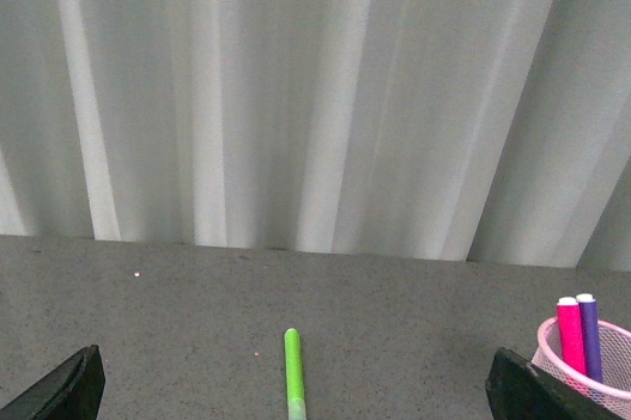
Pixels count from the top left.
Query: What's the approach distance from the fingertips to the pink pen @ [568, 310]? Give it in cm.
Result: About 24.5 cm.
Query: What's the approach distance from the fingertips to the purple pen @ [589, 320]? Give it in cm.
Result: About 23.4 cm.
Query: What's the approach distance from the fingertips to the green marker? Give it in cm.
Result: About 27.0 cm.
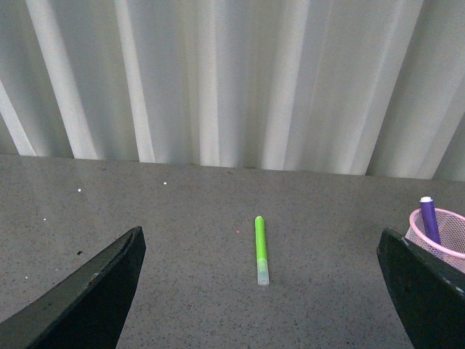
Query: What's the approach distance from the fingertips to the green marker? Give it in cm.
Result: About 27.2 cm.
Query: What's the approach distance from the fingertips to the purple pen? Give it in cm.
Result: About 24.3 cm.
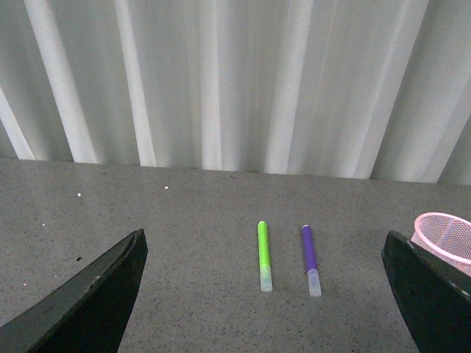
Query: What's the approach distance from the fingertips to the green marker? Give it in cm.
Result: About 26.0 cm.
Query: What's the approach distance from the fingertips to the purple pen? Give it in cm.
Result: About 23.7 cm.
